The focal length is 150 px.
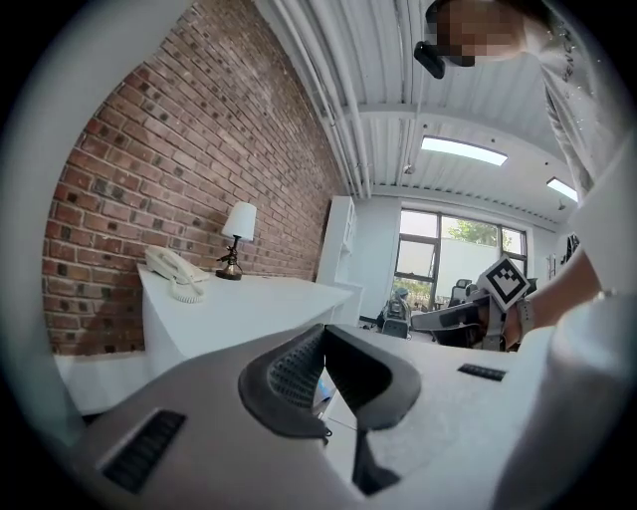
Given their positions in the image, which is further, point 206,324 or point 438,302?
point 438,302

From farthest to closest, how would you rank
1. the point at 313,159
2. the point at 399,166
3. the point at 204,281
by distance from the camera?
the point at 399,166, the point at 313,159, the point at 204,281

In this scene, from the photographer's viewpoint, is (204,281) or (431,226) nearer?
(204,281)

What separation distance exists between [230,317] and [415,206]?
370.8cm

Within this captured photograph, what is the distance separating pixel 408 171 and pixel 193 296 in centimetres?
257.9

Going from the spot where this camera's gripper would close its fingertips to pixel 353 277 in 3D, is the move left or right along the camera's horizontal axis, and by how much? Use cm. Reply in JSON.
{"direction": "right", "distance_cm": 65.1}

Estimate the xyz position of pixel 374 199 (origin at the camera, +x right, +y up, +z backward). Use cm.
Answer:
(117.1, 117.3, -304.0)

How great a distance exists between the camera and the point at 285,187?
1.15m

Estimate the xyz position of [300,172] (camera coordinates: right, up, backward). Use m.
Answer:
(-0.190, 0.756, -1.292)

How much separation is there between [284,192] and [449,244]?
11.611ft

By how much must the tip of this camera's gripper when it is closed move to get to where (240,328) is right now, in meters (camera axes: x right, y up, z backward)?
(-0.169, -0.097, -0.154)

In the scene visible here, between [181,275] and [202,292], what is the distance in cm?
11.6

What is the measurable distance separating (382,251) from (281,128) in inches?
102.89

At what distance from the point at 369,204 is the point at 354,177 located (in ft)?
2.77

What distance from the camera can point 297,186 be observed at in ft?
4.25

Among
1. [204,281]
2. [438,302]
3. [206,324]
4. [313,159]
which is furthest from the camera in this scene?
[438,302]

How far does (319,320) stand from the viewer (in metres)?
0.92

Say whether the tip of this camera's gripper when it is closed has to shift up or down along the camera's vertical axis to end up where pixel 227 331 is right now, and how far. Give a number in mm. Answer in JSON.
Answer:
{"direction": "down", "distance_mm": 91}

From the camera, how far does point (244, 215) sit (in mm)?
667

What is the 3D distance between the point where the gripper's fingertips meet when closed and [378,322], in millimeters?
2155

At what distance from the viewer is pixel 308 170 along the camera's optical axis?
1.41 metres

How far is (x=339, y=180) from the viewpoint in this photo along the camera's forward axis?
2.38 meters

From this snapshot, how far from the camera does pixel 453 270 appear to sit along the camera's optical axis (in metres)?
2.63

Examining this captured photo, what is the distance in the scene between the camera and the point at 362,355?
70 mm

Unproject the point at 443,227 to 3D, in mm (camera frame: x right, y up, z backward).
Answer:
(2773, 595, -2815)

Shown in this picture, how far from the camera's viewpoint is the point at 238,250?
0.84m
